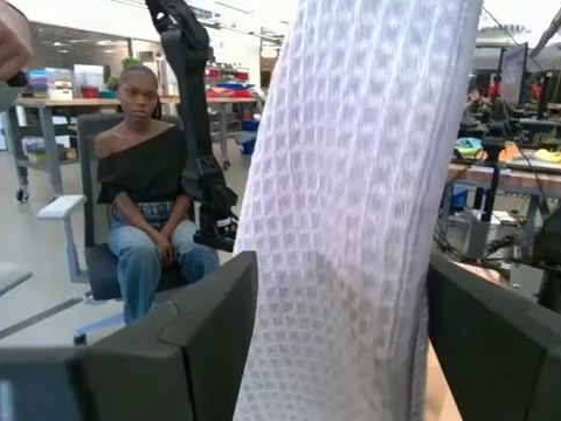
**How far into the scene is the spot at column 298, row 211, counting from the camera? (Unit: mm)**
114

**Tell me the distance between the camera and the spot at column 207, row 121. (Unit: mm)**
699

**Less than 200 mm between the lens and the spot at column 393, row 26? (Y/N)**
Y

**In this picture, how far from the camera is the spot at column 229, row 41? (Unit: mm)**
5152

**Work out how far the spot at column 413, row 105 is from the camera's viewpoint. (Unit: mm)**
91

**Which is the more distant of the spot at column 479, row 364 and the spot at column 188, row 225?**
spot at column 188, row 225

